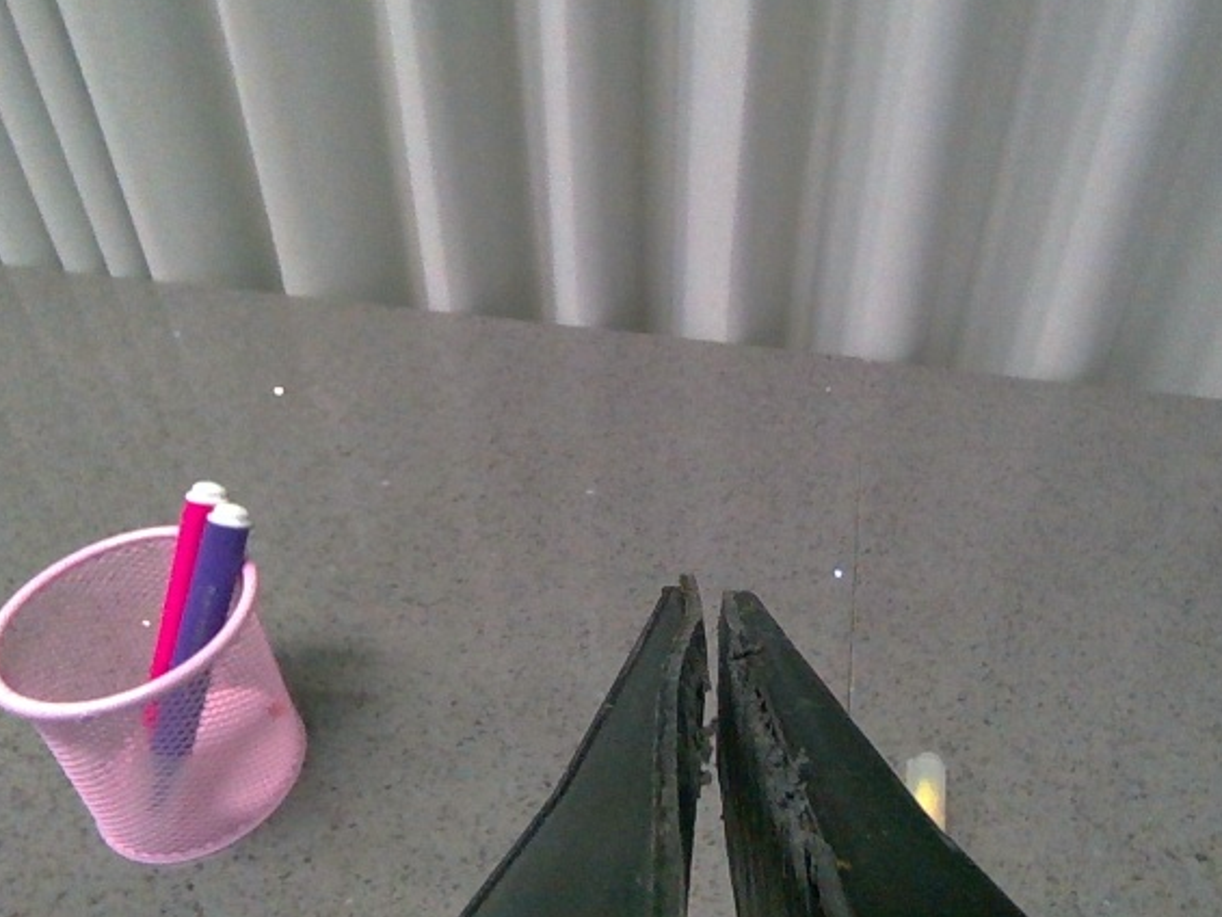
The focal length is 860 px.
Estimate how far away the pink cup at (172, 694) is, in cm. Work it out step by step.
Real span ≈ 12.2 cm
Edge pixels: (65, 559), (268, 814)
Span in pixels = √((268 − 65)² + (814 − 559)²) = 326 px
Depth = focal length × real span ÷ span in pixels = 860 × 12.2 ÷ 326 = 32.2 cm
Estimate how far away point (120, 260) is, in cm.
76.6
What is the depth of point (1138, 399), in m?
0.606
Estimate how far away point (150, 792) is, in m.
0.291
